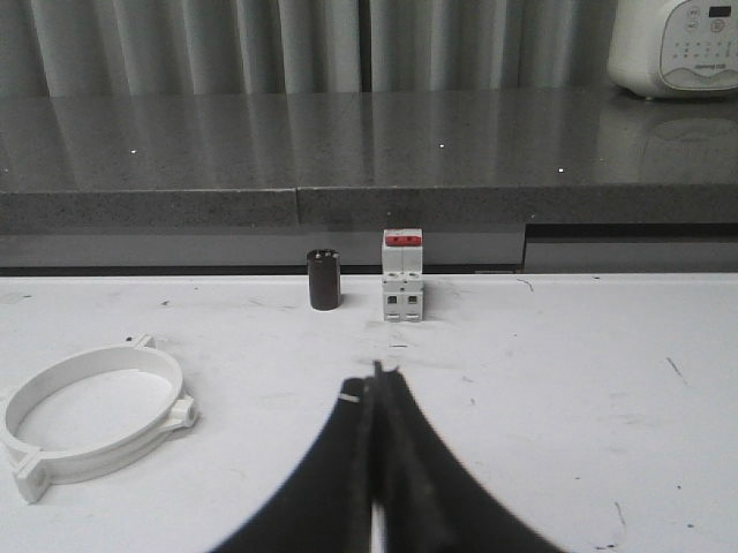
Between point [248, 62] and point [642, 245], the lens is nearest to point [642, 245].
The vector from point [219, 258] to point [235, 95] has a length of 58.6 centimeters.
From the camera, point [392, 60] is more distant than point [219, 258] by 53.5 centimeters.
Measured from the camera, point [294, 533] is 6.4 centimeters away.
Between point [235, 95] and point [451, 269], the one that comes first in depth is point [451, 269].
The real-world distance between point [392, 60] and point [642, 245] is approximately 72.9 centimeters.
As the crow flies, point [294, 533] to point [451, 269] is 54.2 centimeters.
